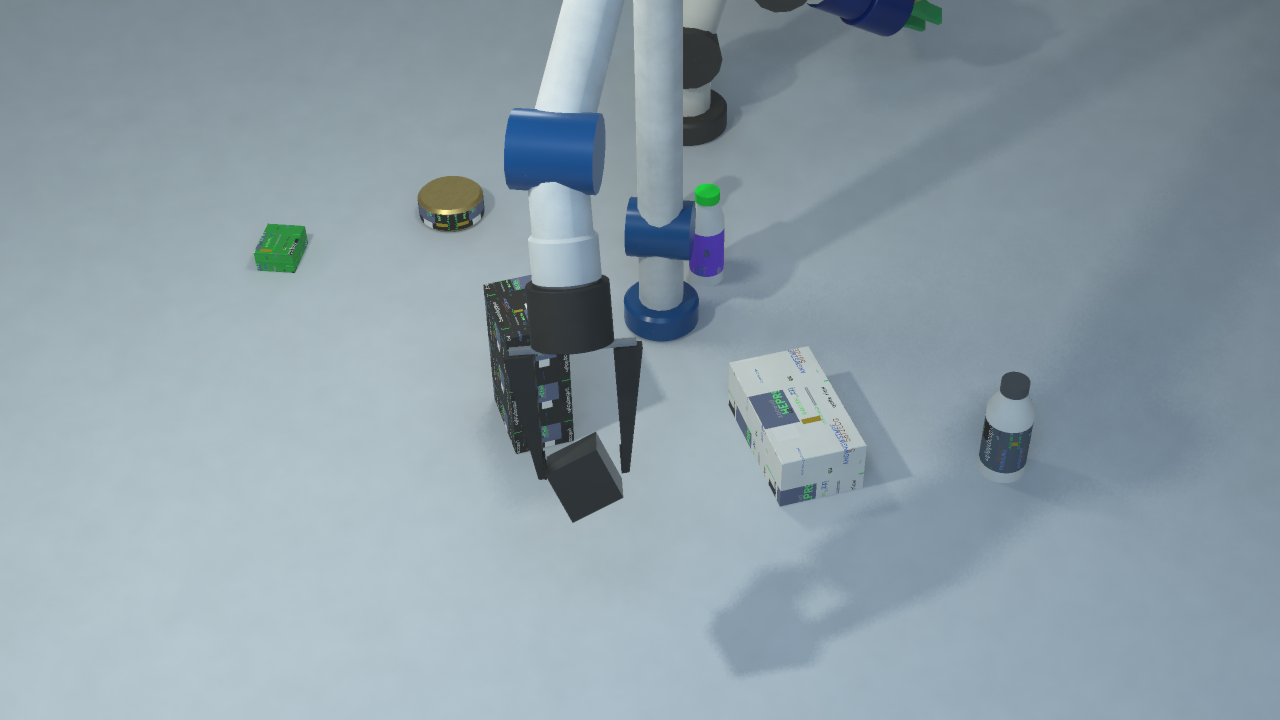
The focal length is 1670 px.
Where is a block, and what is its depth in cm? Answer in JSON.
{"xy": [584, 477], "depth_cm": 145.8}
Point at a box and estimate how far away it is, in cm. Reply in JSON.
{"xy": [796, 426], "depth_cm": 177.8}
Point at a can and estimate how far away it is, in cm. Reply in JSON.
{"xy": [451, 203], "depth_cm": 214.8}
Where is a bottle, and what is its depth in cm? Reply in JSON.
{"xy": [708, 237], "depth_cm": 201.6}
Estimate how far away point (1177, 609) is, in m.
1.661
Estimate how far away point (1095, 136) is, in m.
2.305
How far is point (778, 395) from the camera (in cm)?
181.6
